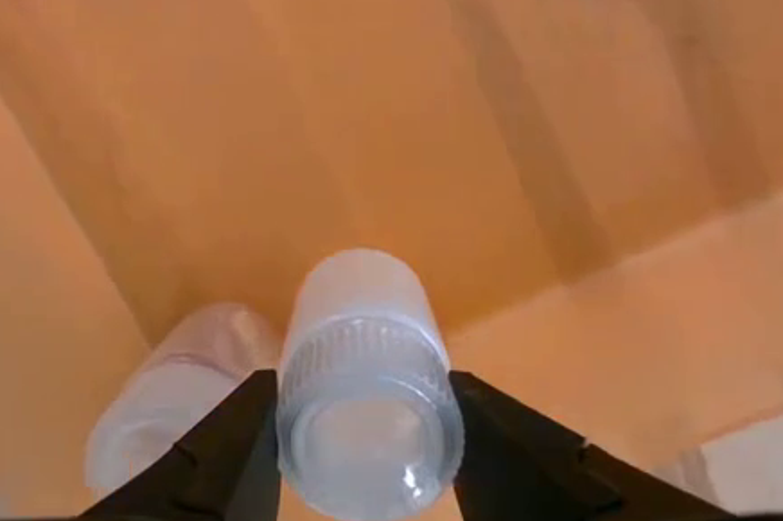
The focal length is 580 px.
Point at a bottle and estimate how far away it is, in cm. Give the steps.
Position in the image: (370, 433)
Edges: (281, 386), (449, 386)
Size in pixels = 449 - 281 = 168 px
Physical size ≈ 2.8 cm
Depth = focal length × physical size / size in pixels = 580 × 2.8 / 168 = 9.7 cm
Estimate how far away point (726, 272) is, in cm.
15.5
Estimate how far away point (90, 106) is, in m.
0.155
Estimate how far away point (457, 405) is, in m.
0.094
